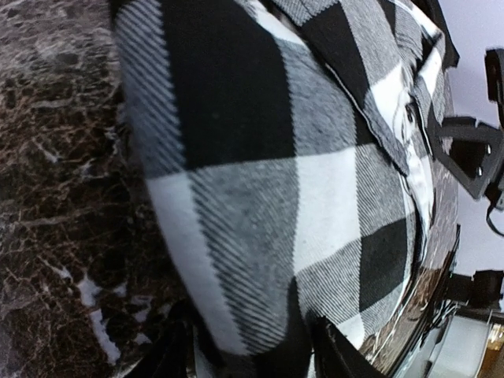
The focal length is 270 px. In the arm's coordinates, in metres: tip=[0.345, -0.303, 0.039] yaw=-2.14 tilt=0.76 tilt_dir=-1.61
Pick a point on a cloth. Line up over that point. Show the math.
Cloth: pixel (244, 218)
Spot straight below the gripper: (251, 333)
Gap right in the image ≈ -0.016 m
Gap up in the image ≈ 0.049 m
Image right, in the arm's axes = (cos(yaw), sin(yaw)) = (cos(-2.14), sin(-2.14)) = (-0.539, -0.842)
Image up, in the arm's axes = (-sin(yaw), cos(yaw)) = (0.842, -0.539)
Move = gap right × image right + gap up × image up = -0.016 × (-0.539, -0.842) + 0.049 × (0.842, -0.539) = (0.050, -0.013) m
New position = tip + move = (0.345, -0.303) + (0.050, -0.013) = (0.395, -0.316) m
Length of the move = √(0.050² + (-0.013)²) = 0.052 m
Already lined up (within 0.02 m)? 0.052 ≥ 0.02, so no
